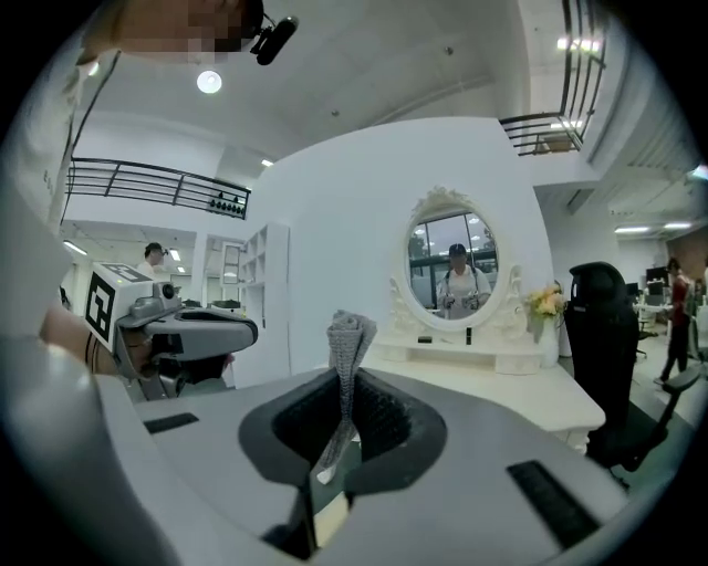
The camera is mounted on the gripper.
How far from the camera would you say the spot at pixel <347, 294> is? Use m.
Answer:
about 1.15 meters
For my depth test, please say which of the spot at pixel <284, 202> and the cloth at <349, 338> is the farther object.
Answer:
the spot at pixel <284, 202>
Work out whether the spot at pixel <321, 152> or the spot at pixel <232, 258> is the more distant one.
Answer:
the spot at pixel <232, 258>
